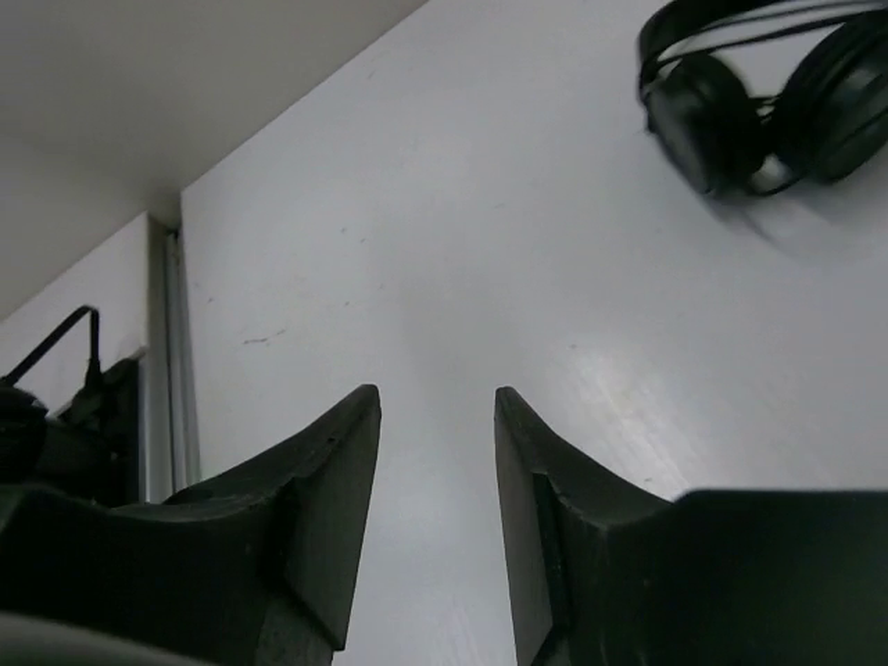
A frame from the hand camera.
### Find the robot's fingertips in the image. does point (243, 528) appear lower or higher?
Lower

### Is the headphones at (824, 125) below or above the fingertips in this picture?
Above

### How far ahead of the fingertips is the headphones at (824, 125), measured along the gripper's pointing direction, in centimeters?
About 13.5 centimeters

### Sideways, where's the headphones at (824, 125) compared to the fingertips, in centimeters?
16.3 centimeters right

